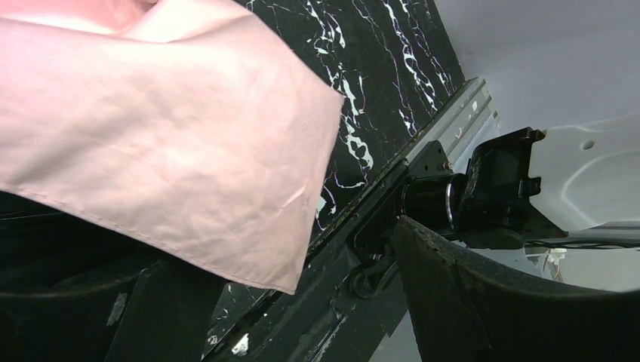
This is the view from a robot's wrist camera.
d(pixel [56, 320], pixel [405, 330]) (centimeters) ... 35.3
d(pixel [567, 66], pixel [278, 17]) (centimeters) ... 40.7
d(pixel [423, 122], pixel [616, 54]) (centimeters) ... 25.3
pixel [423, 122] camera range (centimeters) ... 40.8
